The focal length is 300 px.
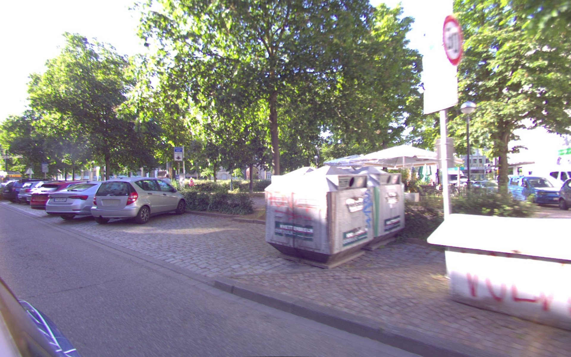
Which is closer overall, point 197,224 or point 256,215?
point 197,224

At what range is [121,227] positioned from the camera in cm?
993

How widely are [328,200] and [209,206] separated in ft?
29.1

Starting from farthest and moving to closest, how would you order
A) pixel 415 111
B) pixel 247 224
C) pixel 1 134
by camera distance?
1. pixel 1 134
2. pixel 415 111
3. pixel 247 224

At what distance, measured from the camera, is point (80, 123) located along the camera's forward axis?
59.0 feet

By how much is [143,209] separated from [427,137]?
2741 centimetres

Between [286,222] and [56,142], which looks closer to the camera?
[286,222]

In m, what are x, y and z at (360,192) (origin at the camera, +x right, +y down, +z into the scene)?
(1.37, 0.25, 5.12)

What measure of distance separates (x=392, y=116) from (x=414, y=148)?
7.26 metres

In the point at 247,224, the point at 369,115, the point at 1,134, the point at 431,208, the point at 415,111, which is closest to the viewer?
the point at 431,208

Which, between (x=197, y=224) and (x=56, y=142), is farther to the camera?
(x=56, y=142)

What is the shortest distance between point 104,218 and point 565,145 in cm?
3999

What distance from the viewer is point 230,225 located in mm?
9505

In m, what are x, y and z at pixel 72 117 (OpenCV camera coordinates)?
(-12.34, -3.42, 17.56)

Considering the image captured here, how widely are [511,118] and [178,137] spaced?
2253cm

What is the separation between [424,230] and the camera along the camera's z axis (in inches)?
255

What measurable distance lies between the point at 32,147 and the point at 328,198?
1078 inches

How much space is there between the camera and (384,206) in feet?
19.2

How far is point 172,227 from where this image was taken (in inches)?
387

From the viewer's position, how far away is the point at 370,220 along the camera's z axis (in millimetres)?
5334

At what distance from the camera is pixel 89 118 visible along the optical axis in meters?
20.3

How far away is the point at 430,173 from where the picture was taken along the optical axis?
2547 cm

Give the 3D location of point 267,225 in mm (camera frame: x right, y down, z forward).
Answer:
(-420, 1411, 9044)
